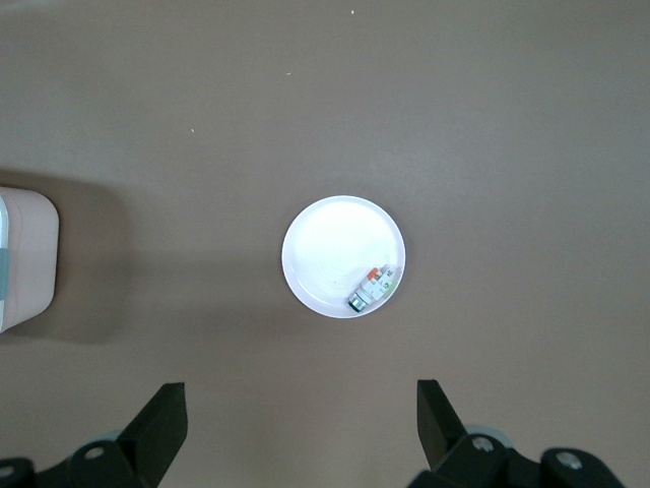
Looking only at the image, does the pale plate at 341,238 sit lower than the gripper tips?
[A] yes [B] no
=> [B]
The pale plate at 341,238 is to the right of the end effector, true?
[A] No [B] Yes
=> [B]
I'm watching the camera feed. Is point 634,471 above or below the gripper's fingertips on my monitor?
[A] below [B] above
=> [A]
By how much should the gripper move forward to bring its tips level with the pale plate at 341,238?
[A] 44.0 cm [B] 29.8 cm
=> [A]
